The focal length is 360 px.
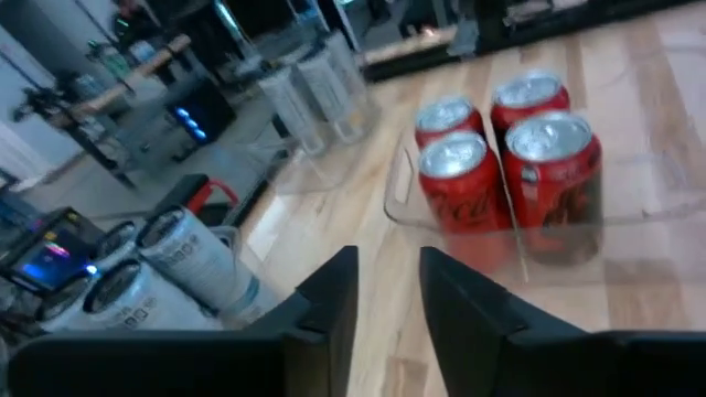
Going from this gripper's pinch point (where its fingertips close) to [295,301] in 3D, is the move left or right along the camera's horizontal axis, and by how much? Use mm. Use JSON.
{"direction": "left", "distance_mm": 22}

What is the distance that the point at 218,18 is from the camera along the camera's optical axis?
4.023m

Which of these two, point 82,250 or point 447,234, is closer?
point 447,234

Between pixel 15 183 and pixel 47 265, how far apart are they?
2.324 m

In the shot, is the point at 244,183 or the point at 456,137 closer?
the point at 456,137

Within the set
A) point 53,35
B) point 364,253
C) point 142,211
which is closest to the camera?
point 364,253

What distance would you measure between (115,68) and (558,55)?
427.7 centimetres

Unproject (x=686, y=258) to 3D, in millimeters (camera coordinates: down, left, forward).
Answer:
(45, -261, 280)

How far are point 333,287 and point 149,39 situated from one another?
4644 millimetres

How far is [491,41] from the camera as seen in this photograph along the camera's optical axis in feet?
2.082

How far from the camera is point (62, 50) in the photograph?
3.650 m

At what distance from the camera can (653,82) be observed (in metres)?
0.434

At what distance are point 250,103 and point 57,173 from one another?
2162mm

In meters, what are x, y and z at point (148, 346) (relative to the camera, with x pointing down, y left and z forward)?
(0.014, 0.020, 0.035)

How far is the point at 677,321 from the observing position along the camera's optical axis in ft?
0.834

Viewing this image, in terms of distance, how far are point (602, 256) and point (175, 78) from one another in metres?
4.232

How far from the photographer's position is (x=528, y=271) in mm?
306

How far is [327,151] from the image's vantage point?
64.7cm

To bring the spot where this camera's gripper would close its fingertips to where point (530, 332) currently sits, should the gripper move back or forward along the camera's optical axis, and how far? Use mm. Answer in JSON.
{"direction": "back", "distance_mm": 51}

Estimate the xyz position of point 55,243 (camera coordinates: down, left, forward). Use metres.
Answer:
(0.268, 1.932, 2.270)

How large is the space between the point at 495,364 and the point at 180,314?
13.06 inches

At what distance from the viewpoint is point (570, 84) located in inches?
19.63

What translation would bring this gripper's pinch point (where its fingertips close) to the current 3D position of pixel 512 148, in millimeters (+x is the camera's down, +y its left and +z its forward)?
(-59, -106, 156)

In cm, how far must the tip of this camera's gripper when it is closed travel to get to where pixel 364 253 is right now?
32.5

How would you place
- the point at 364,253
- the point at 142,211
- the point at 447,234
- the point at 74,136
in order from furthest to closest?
the point at 74,136 > the point at 142,211 > the point at 364,253 > the point at 447,234

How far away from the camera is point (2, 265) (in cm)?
205.6

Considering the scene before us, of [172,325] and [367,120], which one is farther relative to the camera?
[367,120]
